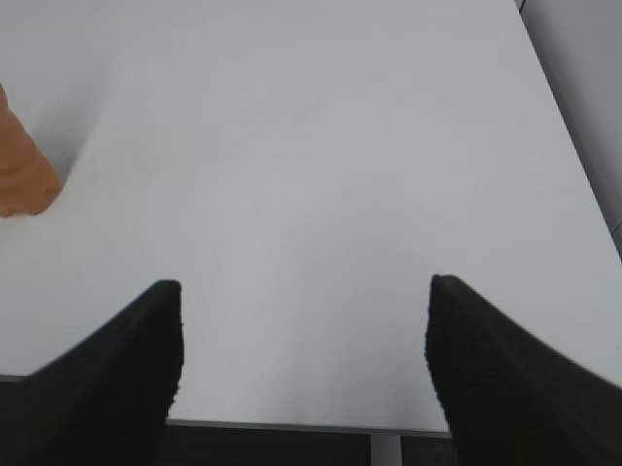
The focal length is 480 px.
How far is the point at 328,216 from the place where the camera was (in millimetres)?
424

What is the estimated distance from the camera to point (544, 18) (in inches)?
24.49

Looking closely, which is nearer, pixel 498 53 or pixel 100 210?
pixel 100 210

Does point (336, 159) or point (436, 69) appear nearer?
point (336, 159)

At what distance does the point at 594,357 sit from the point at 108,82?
52.9cm

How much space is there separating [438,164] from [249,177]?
0.182 meters

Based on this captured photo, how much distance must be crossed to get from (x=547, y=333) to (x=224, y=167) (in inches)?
12.20

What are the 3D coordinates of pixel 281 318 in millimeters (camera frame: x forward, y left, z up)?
(367, 24, -80)

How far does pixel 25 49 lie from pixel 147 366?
597mm

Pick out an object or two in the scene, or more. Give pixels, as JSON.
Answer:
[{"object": "white leg", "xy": [385, 452]}]

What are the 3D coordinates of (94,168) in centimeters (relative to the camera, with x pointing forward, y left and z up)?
(45.5, 20.7, 4.4)

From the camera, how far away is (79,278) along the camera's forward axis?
1.268 feet

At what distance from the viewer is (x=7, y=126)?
36.7 cm

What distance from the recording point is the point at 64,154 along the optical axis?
46.4cm

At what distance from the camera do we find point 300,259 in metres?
0.398

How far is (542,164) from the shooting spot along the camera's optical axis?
0.463 meters

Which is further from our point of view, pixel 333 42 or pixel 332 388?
pixel 333 42

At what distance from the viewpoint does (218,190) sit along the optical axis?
0.440 meters
